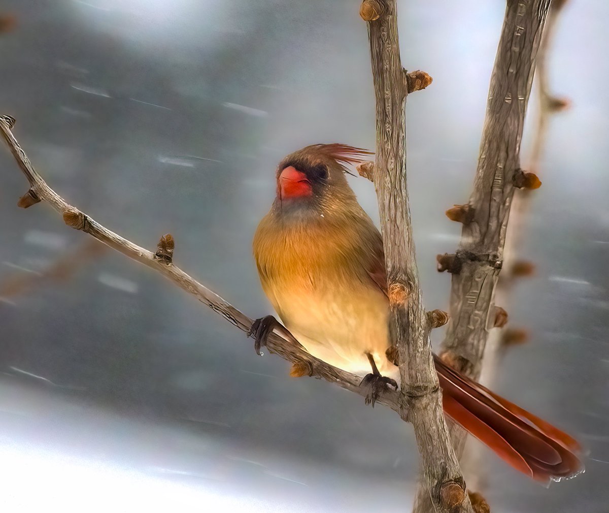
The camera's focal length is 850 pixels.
Input: Depth of the female northern cardinal at (357, 305) from the viewer?
Output: 15.1 inches.
Input: For this image, determine the depth of the spot at (188, 26).
Output: 20.4 inches.
Input: Compared with the spot at (349, 161), is the spot at (573, 128) farther from the camera?
Output: Yes.
Input: If you measured straight from the spot at (349, 161) to the female northern cardinal at (357, 305) with a ruler, what would you get?
Output: 2.9 inches.
